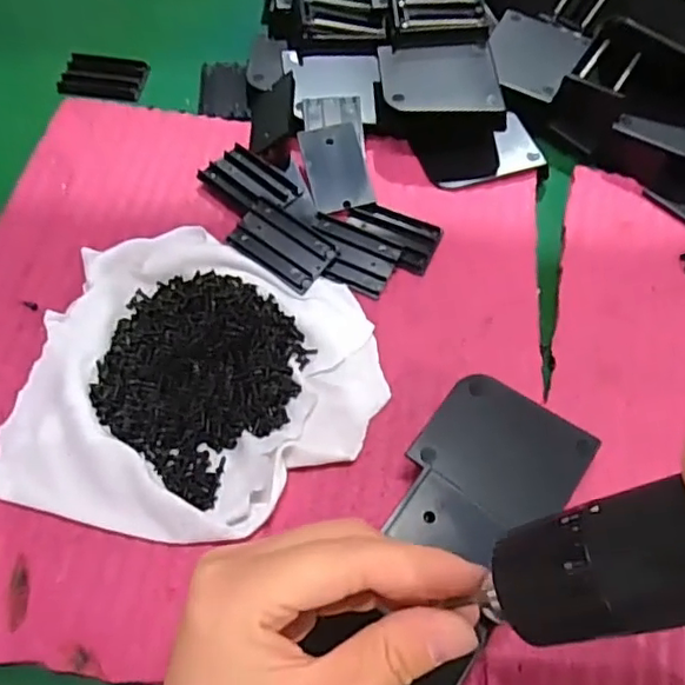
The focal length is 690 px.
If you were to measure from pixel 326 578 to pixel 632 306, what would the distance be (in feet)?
0.86

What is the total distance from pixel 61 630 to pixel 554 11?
477mm

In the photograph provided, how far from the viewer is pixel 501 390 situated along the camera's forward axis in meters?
0.33

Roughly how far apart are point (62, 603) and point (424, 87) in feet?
1.10

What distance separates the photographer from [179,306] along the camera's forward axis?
360 mm

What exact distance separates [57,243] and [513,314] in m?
0.26

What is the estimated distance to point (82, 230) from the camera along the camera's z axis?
393mm

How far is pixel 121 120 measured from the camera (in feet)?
1.44

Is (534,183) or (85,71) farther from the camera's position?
(85,71)

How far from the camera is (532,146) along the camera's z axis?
0.43m

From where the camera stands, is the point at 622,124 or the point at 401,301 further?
the point at 622,124

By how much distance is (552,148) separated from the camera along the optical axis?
435 millimetres

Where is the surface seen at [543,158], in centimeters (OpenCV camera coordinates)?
(12.4, -11.4, 42.3)

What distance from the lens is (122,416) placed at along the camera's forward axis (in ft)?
1.08

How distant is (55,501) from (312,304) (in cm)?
15.9

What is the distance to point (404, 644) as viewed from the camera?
0.21m

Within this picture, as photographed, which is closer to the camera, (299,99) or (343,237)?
(343,237)

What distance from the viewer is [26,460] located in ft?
1.06

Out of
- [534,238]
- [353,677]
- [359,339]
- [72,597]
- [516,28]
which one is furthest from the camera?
[516,28]

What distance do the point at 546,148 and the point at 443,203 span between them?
8.2 cm

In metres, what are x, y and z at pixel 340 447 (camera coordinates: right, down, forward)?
(-0.001, 0.050, 0.328)

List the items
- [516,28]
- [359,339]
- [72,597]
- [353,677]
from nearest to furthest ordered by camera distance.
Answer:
[353,677] < [72,597] < [359,339] < [516,28]

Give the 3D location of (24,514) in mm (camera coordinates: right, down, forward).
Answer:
(-146, 79, 313)
